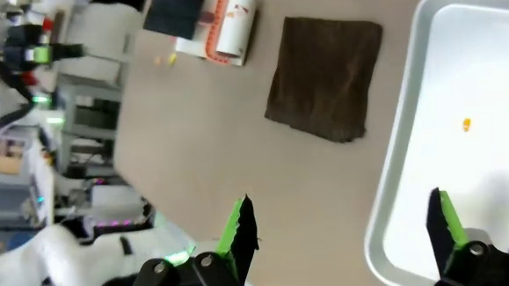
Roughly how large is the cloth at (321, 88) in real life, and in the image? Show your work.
True span ≈ 15.8 cm
Endpoints: (313, 134), (333, 21)
Span in the image = √((333 - 313)² + (134 - 21)²) = 115 px
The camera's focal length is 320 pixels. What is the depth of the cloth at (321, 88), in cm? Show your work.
Distance from the camera = focal length × true span / span in the image = 320 × 15.8 / 115 = 44.0 cm
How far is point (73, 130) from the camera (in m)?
1.823
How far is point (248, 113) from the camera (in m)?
0.524
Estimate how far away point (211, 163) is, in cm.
57.1
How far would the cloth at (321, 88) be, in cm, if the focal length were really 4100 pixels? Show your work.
Distance from the camera = focal length × true span / span in the image = 4100 × 15.8 / 115 = 563.3 cm
